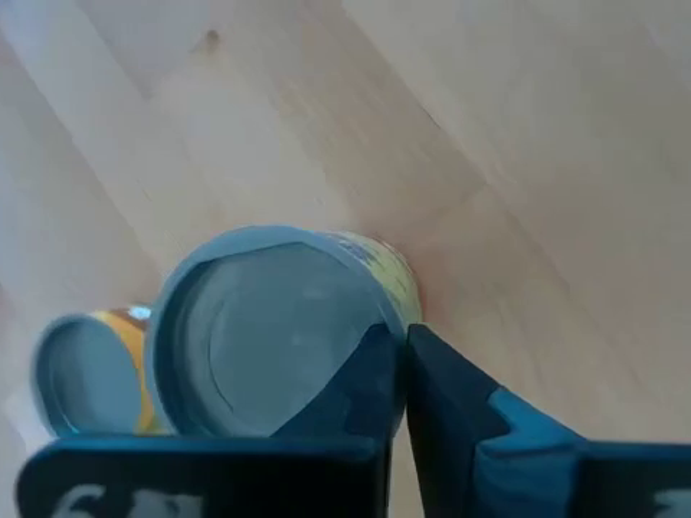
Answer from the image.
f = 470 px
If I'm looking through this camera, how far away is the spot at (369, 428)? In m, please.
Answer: Maybe 0.060 m.
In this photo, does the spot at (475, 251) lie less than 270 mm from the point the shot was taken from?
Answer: yes
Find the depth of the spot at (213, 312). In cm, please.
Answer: About 12.2 cm from the camera.
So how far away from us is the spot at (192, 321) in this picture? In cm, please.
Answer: It's roughly 12.2 cm from the lens.
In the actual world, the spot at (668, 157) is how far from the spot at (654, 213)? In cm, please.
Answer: roughly 1.9 cm
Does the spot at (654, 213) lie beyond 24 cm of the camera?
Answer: no
